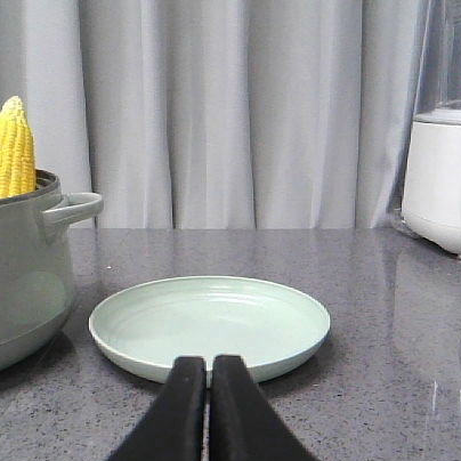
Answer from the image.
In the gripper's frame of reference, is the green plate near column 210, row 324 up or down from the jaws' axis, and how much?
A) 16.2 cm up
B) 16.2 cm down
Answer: B) 16.2 cm down
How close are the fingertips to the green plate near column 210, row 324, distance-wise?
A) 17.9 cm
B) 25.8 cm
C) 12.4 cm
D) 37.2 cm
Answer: D) 37.2 cm
